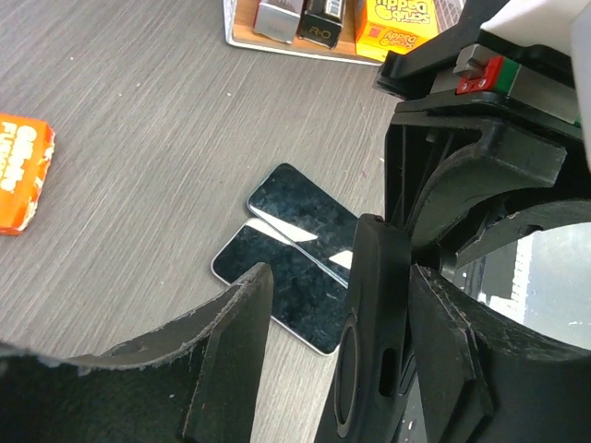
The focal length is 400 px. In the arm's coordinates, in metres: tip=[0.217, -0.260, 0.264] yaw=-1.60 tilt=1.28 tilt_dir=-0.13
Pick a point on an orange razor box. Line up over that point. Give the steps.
Orange razor box: pixel (6, 140)
Spot straight below the gripper: (344, 271)
Error right in the picture ≈ -0.226 m
Error up in the picture ≈ 0.150 m
Picture right, in the arm's axes = (cos(yaw), sin(yaw)) = (cos(-1.60), sin(-1.60)) = (-0.029, -1.000)
Picture up, in the arm's axes = (-sin(yaw), cos(yaw)) = (1.000, -0.029)
Move = error right * picture right + error up * picture up = -0.226 * (-0.029, -1.000) + 0.150 * (1.000, -0.029) = (0.157, 0.222) m
New position = tip + move = (0.217, -0.260) + (0.157, 0.222) = (0.374, -0.038) m
Distance to move = sqrt(0.157^2 + 0.222^2) = 0.272 m
Lined up before the move (within 0.02 m)? 0.272 >= 0.02, so no
